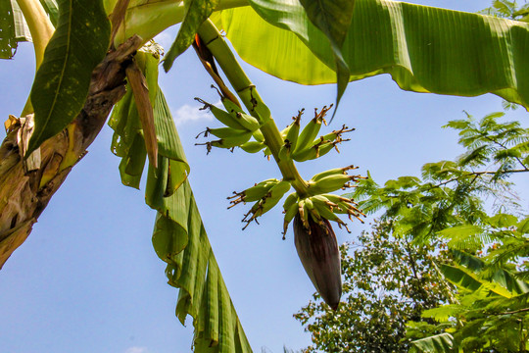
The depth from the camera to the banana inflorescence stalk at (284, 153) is 1.302m.
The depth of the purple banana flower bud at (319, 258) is 1.264m.
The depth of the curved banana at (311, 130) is 1.340m.
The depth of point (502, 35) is 1.232m.
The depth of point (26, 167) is 0.978m.
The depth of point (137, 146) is 1.353m.
